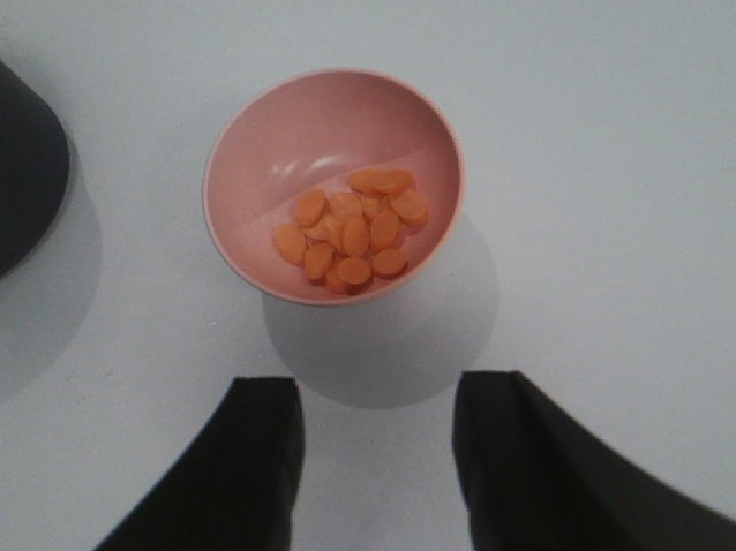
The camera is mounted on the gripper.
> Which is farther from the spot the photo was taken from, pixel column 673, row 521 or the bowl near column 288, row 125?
The bowl near column 288, row 125
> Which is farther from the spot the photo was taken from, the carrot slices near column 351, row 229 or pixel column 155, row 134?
Pixel column 155, row 134
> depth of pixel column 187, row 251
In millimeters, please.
356 mm
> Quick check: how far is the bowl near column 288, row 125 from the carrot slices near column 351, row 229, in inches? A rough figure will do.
3 in
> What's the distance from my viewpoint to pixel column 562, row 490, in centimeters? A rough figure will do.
8 cm
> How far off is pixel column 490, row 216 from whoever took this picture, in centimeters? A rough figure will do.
34 cm
